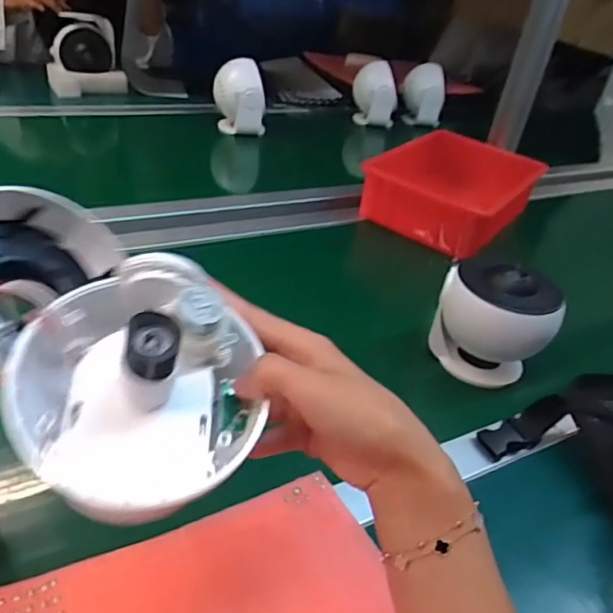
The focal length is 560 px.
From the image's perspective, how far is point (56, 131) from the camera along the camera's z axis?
1371mm

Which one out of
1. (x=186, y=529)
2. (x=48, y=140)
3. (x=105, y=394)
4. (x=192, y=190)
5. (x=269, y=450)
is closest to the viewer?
(x=105, y=394)

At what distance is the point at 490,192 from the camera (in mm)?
912

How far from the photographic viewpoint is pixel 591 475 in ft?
1.557

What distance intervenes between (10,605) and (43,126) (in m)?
1.293

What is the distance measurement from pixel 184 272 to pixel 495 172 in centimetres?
80.3

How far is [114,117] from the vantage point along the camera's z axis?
4.122 feet

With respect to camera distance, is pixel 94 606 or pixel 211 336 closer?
pixel 211 336

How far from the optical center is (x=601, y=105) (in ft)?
4.359

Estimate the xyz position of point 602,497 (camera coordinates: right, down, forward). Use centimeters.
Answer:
(24.7, 15.9, 46.5)

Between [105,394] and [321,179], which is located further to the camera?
[321,179]

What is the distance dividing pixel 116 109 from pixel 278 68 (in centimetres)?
49.4

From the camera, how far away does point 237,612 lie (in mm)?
348

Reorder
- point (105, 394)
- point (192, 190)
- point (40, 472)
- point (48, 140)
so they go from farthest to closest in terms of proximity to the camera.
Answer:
point (48, 140) → point (192, 190) → point (105, 394) → point (40, 472)

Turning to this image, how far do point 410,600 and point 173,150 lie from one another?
112.5 cm

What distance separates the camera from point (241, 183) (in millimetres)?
1173

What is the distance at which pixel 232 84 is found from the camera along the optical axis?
42.09 inches

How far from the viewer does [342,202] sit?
0.890 metres

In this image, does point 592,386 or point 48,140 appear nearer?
point 592,386

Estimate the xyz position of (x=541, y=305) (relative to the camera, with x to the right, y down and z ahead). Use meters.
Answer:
(0.230, -0.001, 0.547)

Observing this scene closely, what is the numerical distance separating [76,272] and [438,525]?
0.264 meters

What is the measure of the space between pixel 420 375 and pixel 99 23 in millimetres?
1006

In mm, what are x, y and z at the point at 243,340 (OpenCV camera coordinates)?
(-33, 18, 297)
